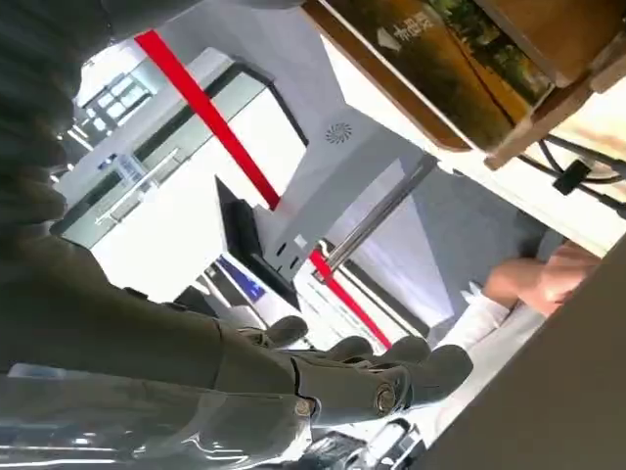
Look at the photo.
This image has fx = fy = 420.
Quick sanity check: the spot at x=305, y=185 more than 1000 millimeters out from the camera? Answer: Yes
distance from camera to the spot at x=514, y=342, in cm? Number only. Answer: 75.9
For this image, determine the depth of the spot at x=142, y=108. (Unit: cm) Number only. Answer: 382.7
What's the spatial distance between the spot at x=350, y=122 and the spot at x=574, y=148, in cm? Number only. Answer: 123.6
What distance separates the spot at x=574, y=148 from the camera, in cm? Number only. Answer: 27.5
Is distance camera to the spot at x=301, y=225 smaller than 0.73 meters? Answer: No
